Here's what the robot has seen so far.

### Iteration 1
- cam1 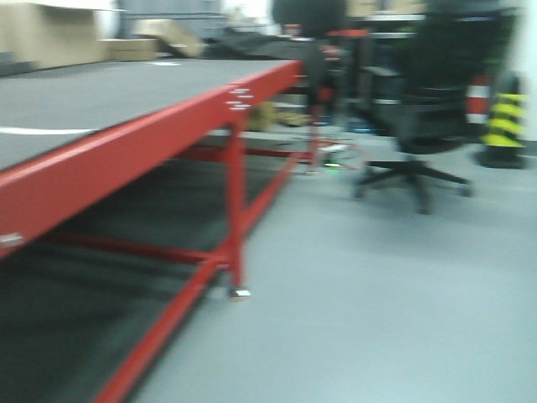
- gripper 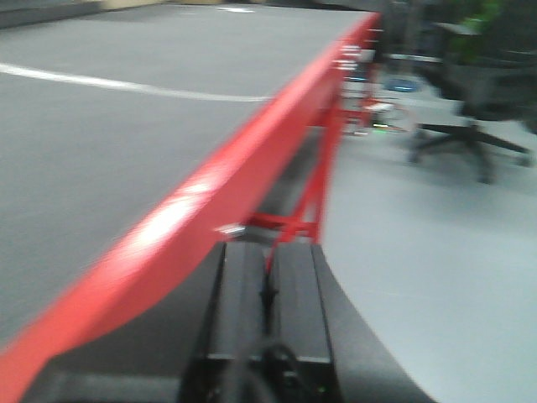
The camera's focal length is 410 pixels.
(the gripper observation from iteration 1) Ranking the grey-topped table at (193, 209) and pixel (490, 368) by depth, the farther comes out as pixel (490, 368).

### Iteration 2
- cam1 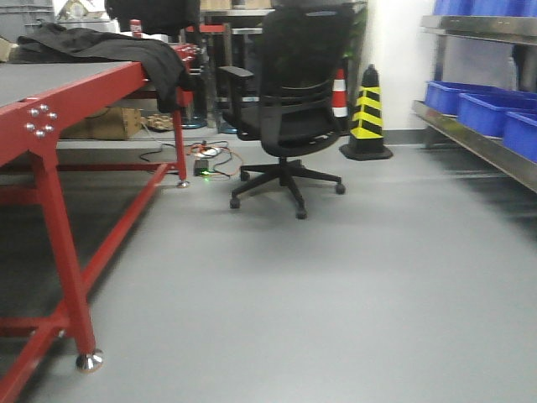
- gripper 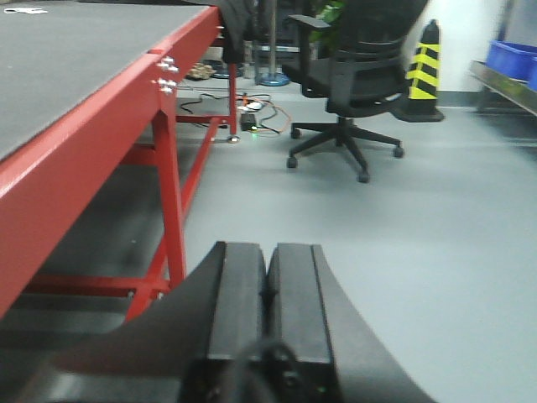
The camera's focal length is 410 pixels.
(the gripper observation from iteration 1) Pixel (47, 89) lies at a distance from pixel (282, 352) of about 685 mm.
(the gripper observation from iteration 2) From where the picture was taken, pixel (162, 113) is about 863 mm away.
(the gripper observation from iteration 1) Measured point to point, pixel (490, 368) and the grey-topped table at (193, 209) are 1412 mm apart.
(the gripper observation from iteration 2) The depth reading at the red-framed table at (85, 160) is 511 mm.
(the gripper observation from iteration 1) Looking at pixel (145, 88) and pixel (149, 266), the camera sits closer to pixel (149, 266).
